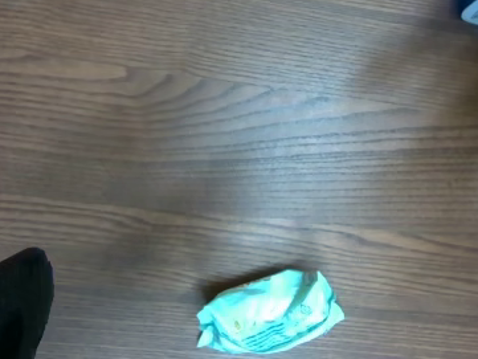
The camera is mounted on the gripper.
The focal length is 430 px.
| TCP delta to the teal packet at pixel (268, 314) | left 0.3 cm / down 22.1 cm / forward 17.3 cm |
